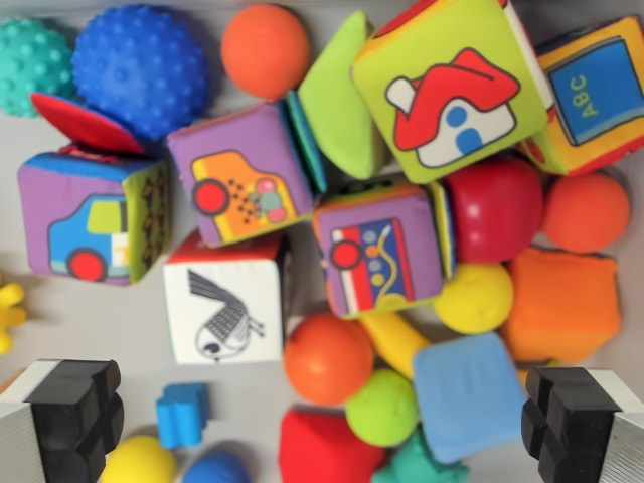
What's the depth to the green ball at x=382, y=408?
40.1 cm.
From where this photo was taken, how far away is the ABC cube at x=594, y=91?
31.3 cm.
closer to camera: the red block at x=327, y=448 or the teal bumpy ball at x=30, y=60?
The teal bumpy ball.
